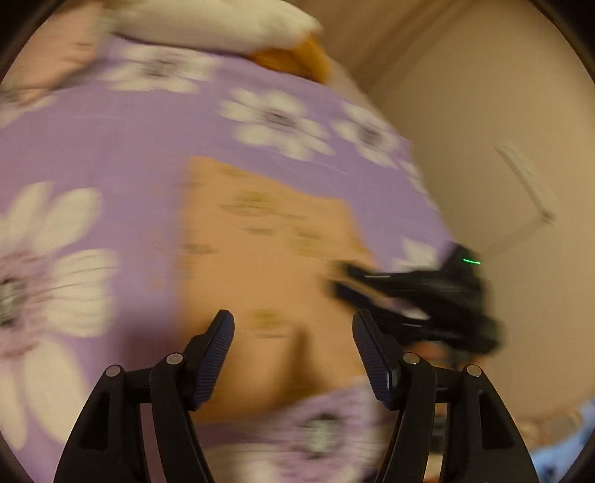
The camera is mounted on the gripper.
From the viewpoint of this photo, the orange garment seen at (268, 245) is 0.24 m away.
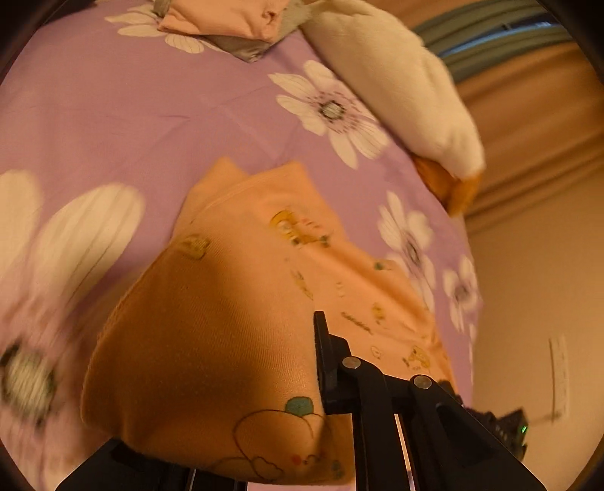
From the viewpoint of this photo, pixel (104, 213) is 0.10 m away.
